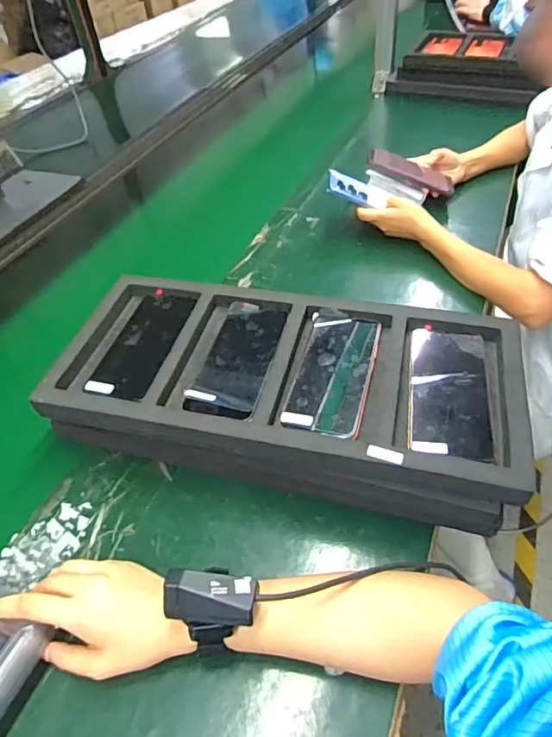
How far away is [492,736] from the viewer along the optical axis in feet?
0.954

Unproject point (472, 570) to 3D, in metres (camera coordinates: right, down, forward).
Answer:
(0.414, 0.425, 1.065)

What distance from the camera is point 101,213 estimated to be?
69.69 inches

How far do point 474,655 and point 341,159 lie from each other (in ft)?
3.396

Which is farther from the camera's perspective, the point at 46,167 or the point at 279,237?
the point at 46,167

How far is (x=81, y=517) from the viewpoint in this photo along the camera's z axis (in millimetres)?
527

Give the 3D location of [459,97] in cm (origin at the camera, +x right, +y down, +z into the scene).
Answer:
(45.2, -67.0, 124.6)

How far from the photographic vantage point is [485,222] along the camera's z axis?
918 mm

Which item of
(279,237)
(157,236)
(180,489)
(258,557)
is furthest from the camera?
(157,236)

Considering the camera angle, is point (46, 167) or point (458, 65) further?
point (46, 167)

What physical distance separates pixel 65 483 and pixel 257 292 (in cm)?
31.0

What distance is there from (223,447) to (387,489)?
0.160 metres

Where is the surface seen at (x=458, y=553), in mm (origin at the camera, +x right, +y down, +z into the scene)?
(386, 392, 1069)

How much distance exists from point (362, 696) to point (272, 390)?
10.76 inches

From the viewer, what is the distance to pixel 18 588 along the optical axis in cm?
48.0

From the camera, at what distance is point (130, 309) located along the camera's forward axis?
63.1 cm

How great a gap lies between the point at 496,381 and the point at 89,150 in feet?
4.357

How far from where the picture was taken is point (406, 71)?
132.6 centimetres

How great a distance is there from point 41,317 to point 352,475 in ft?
4.540

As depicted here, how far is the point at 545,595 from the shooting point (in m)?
1.152

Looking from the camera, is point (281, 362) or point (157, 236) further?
point (157, 236)

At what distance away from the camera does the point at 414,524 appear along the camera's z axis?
49.8 cm

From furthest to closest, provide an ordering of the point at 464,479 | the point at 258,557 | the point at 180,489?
the point at 180,489 → the point at 258,557 → the point at 464,479
